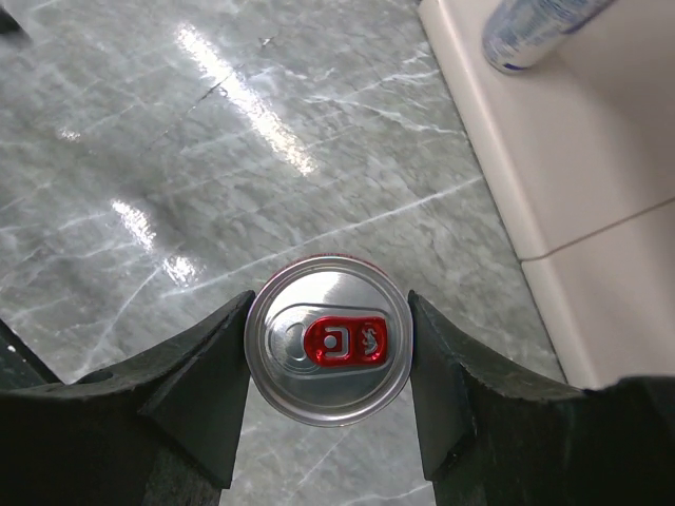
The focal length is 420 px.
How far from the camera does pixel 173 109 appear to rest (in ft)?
1.106

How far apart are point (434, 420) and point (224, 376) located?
54mm

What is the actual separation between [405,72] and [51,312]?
1.154 ft

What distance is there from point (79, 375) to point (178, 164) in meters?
0.189

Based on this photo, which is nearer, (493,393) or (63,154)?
(493,393)

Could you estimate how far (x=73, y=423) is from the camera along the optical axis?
0.164ft

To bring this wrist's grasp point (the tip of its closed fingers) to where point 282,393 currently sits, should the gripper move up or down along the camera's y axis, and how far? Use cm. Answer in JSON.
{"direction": "down", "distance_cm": 2.4}

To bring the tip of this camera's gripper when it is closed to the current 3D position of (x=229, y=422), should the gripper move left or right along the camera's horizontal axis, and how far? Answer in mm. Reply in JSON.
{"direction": "left", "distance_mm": 26}

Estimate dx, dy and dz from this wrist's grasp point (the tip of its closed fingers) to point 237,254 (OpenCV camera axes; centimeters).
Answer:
(-8.3, -1.5, 19.1)

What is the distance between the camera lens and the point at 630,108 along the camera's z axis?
1.104 ft

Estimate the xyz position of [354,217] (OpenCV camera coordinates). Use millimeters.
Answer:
(8, -28, 346)

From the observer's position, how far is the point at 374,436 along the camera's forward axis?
34.8cm

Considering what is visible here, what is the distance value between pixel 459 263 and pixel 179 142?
0.252m

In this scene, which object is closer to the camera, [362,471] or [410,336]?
[410,336]

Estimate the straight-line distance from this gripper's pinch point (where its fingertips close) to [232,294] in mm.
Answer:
211

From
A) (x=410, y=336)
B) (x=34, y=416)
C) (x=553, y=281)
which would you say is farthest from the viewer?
(x=553, y=281)

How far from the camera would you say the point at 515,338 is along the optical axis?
1.166ft

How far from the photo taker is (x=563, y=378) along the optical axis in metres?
0.359

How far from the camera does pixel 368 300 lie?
124 millimetres

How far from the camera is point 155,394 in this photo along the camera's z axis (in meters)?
0.071

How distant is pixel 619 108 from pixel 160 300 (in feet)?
1.334

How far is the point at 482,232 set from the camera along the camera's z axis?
353mm

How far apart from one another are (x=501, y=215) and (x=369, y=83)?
156 mm

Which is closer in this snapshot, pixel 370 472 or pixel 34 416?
pixel 34 416

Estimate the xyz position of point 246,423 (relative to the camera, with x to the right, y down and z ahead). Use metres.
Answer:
(-0.082, 0.142, 0.341)

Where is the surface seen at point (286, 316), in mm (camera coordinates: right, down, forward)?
(-18, 20, 124)

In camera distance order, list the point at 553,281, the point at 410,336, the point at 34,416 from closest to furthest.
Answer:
the point at 34,416, the point at 410,336, the point at 553,281
